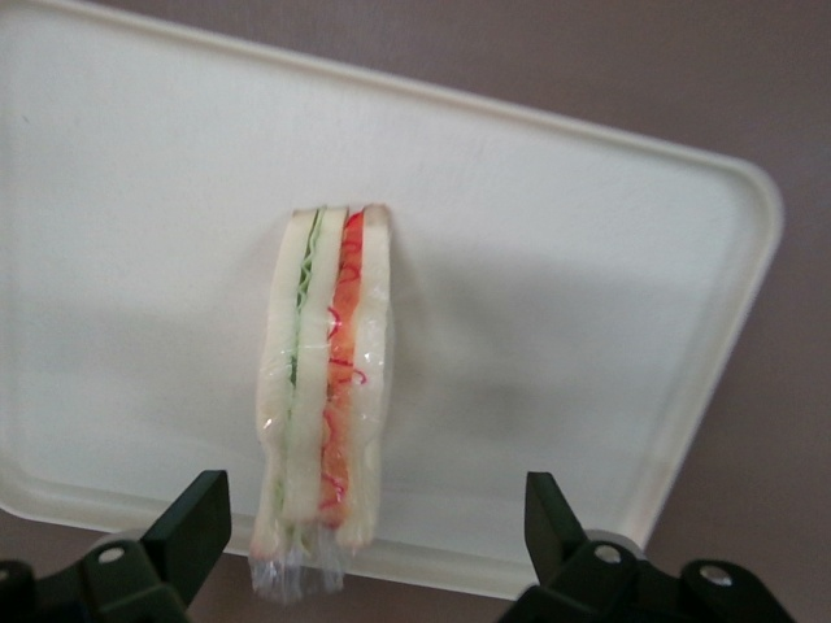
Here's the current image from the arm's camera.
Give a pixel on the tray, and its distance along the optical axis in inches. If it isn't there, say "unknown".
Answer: x=558, y=286, 10.0 in
